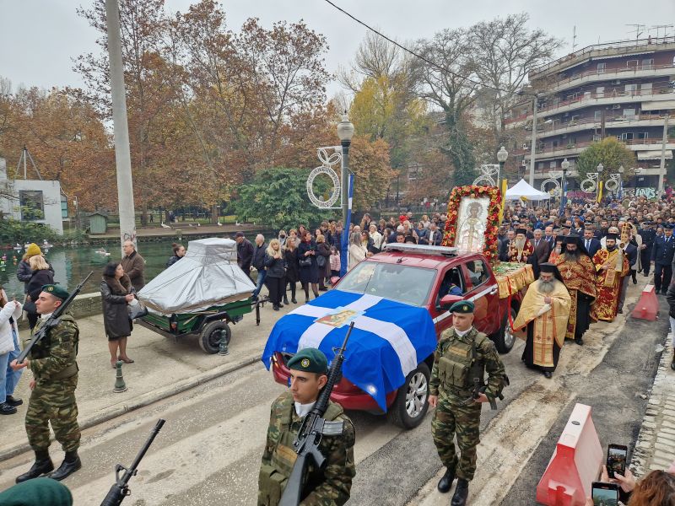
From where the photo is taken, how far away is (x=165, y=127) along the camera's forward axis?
3117cm

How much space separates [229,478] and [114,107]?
7571 millimetres

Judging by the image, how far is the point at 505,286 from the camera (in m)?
7.84

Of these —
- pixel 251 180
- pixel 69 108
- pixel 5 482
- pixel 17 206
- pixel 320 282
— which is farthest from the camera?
pixel 69 108

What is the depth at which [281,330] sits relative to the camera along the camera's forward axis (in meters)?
5.40

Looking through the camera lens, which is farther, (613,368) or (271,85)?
(271,85)

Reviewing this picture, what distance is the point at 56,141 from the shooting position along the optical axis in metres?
33.3

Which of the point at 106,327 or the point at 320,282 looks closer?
the point at 106,327

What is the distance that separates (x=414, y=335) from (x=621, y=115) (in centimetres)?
6576

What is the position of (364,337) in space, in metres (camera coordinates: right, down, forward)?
(0.31, 0.98, 4.89)

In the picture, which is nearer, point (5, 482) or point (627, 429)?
point (5, 482)

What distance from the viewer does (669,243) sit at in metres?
11.4

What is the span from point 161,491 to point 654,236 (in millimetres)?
16230

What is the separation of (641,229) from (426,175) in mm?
28559

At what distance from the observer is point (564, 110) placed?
58688 mm

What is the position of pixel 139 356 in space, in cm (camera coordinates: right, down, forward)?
(-359, 188, 767)

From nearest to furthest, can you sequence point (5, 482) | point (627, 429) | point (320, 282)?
point (5, 482) → point (627, 429) → point (320, 282)

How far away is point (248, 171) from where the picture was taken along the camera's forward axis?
29172 mm

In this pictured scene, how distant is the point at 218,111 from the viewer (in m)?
29.9

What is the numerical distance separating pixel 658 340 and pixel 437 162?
113 ft

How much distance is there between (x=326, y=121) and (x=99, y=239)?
1645cm

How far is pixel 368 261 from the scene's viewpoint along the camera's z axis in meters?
6.97

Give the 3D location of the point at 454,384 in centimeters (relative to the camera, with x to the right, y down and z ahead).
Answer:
(109, 124, 396)
